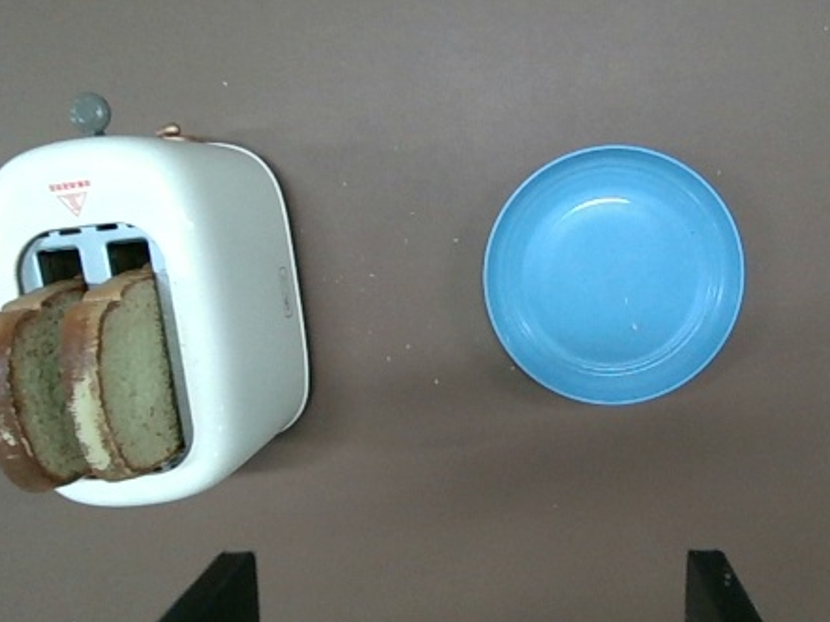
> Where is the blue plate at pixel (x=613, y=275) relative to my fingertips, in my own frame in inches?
3.2 in right / 1.5 in up / 16.2 in forward
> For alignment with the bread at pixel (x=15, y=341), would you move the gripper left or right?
left
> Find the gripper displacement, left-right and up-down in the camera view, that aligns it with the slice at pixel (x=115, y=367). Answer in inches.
7.9 in left / 0.2 in up
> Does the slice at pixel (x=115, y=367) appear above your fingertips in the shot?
yes
